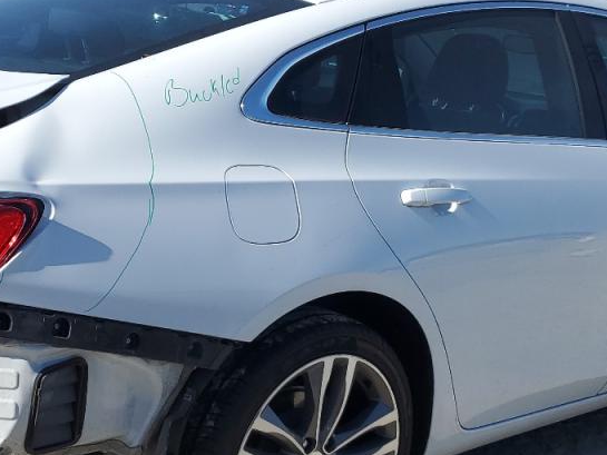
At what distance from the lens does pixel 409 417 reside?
3157 mm

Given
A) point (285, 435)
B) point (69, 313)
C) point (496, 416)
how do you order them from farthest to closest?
point (496, 416) > point (285, 435) > point (69, 313)

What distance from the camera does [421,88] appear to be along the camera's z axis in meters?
3.23

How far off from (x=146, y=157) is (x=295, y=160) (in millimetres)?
428

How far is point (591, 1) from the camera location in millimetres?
3867

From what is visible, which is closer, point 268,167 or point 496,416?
point 268,167

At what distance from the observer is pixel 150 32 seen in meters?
2.93

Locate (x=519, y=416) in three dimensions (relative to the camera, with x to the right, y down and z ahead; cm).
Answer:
(69, 61, 353)

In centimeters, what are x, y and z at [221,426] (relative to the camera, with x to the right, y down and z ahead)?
(-20, 49, 268)

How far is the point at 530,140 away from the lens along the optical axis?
3.47 m

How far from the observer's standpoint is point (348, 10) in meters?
3.09

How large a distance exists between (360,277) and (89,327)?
766mm

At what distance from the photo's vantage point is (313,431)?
116 inches

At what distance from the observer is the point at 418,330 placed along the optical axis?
3107 mm

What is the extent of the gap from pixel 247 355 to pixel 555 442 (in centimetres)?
193

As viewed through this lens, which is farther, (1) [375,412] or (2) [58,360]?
(1) [375,412]

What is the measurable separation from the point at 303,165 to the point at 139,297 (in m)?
0.59

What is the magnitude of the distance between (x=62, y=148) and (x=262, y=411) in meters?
0.84

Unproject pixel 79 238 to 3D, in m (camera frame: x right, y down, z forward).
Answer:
(-0.49, 0.02, 2.40)

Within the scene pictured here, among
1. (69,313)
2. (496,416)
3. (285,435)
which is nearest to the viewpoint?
(69,313)

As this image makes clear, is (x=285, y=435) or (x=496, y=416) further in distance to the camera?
(x=496, y=416)

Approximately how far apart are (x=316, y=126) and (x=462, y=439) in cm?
112

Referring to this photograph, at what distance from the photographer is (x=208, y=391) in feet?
8.87
